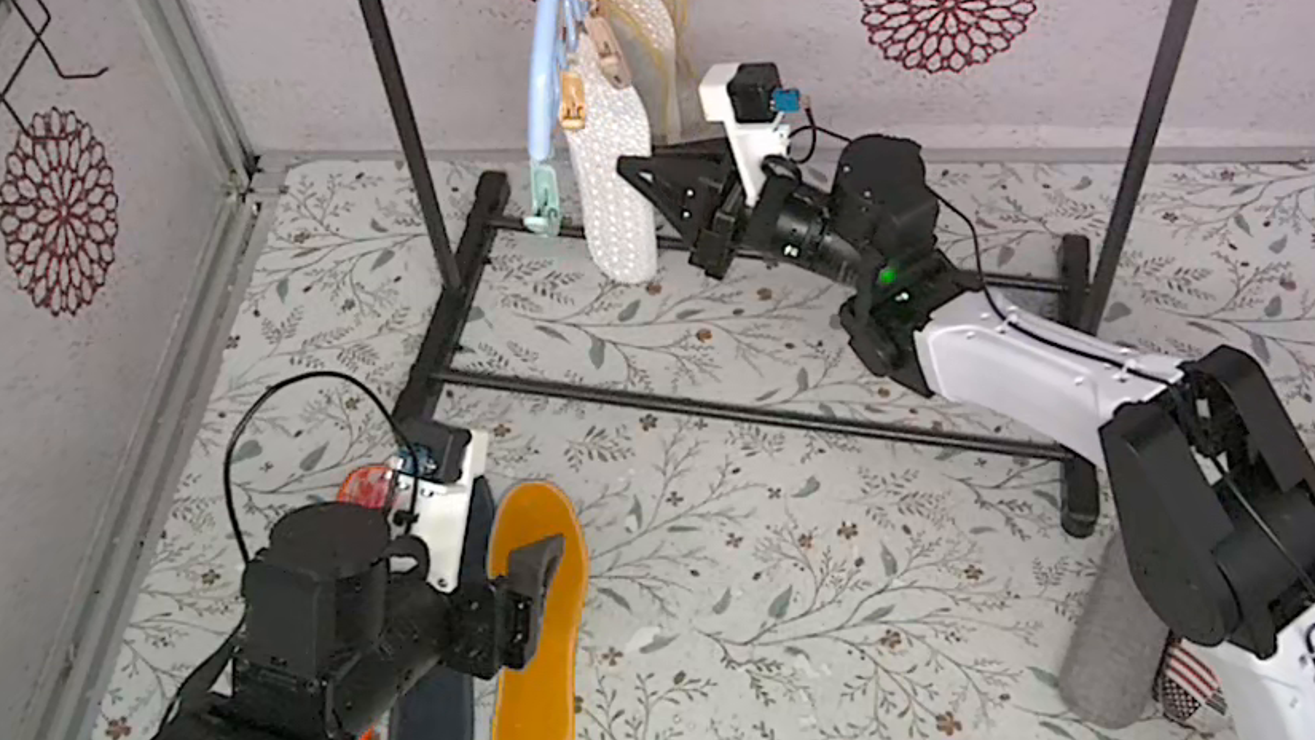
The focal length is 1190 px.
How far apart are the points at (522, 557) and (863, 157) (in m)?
0.32
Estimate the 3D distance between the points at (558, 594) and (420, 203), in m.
0.34
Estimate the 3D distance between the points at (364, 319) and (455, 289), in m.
0.09
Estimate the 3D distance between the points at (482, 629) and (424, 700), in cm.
24.0
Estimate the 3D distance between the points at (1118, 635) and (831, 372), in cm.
33.0
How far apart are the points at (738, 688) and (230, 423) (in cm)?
50.2
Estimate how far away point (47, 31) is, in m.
0.88
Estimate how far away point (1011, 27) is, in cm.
117.3
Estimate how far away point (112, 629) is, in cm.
93.3
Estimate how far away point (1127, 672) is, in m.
0.86
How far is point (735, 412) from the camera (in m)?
1.03
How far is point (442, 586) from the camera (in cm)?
67.0
